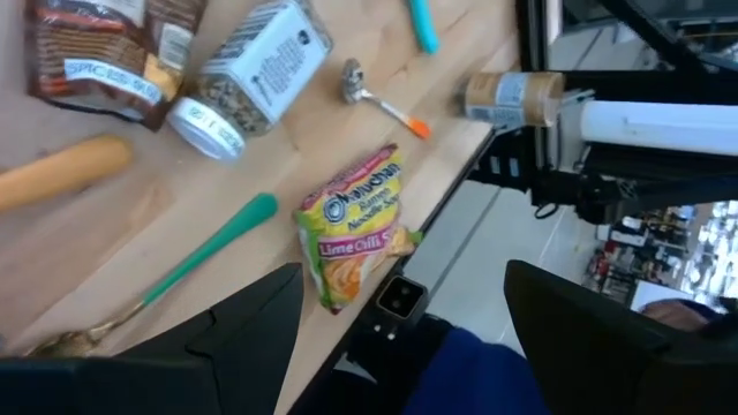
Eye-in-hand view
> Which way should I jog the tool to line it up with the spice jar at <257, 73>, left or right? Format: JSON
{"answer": "left"}
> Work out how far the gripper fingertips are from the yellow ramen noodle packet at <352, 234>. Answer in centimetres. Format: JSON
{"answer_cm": 19.2}
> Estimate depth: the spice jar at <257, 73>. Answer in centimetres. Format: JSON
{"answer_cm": 21.1}
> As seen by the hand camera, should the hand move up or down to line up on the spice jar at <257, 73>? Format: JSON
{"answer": "up"}
